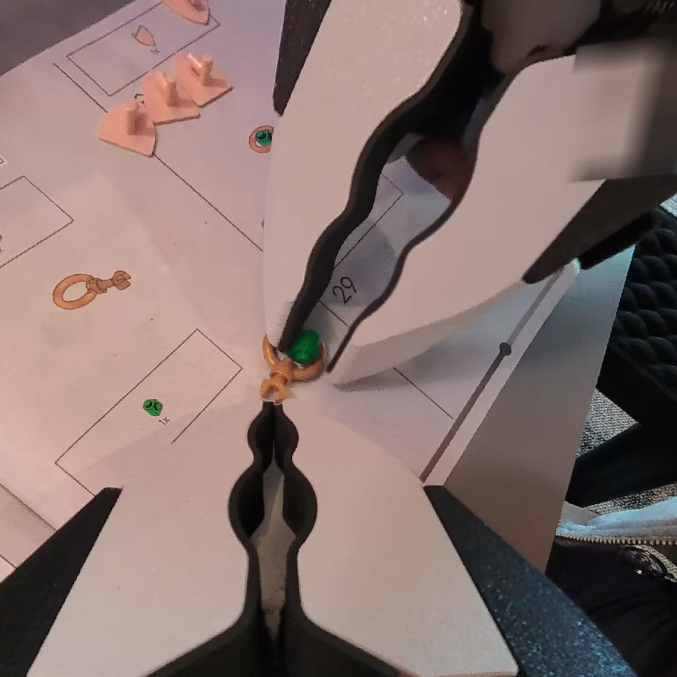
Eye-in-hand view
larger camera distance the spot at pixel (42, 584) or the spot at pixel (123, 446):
spot at pixel (123, 446)
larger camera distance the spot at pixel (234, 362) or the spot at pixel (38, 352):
spot at pixel (234, 362)
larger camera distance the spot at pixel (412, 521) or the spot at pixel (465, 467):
spot at pixel (465, 467)
